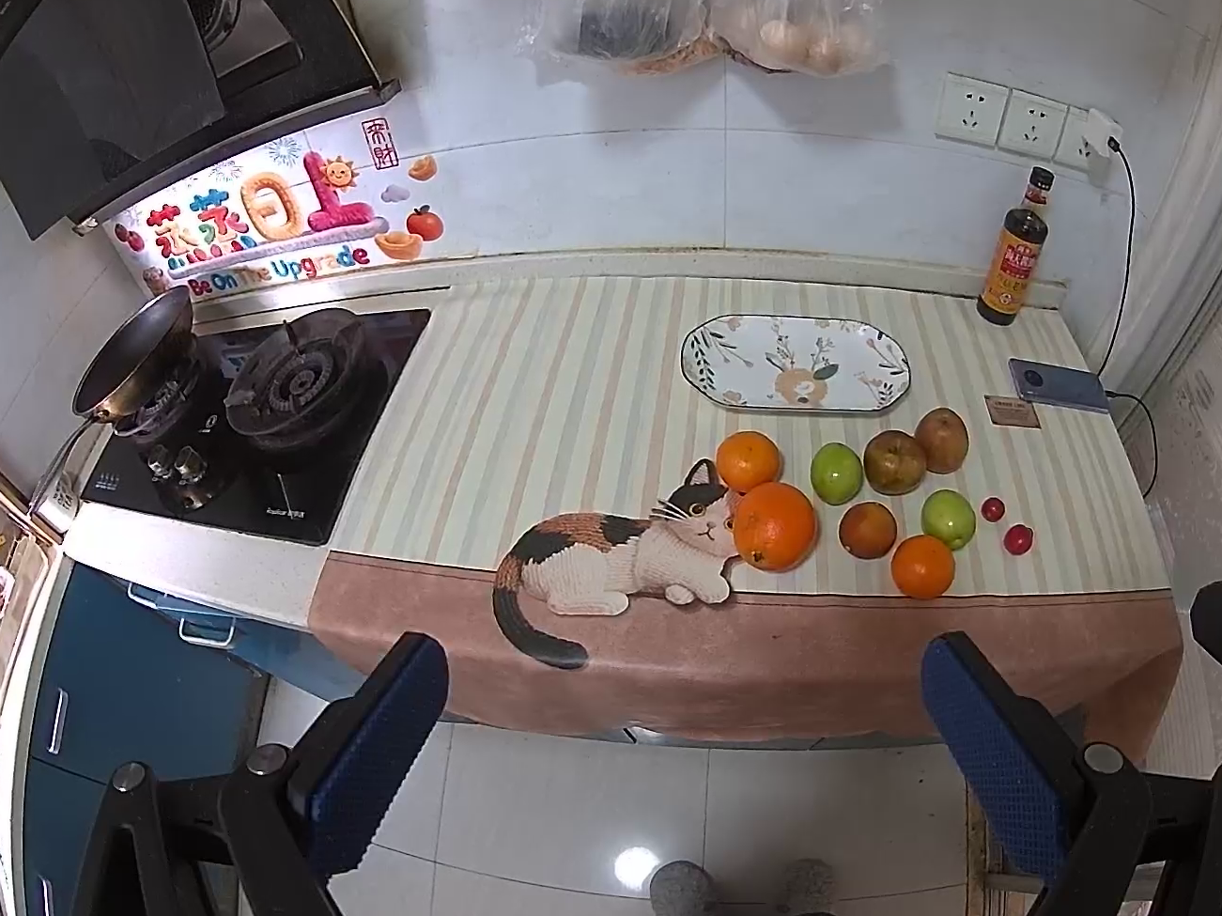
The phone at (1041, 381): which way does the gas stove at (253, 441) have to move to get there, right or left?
right
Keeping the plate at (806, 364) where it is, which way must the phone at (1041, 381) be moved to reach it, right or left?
left
